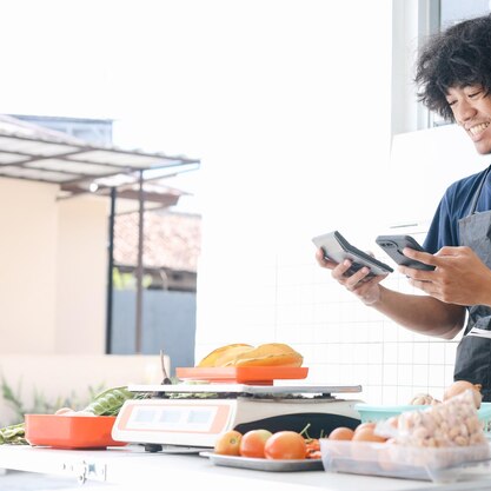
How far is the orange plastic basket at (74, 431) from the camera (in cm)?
194.4
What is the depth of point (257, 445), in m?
1.54
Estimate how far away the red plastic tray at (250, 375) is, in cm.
182.5
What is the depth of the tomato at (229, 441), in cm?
158.0
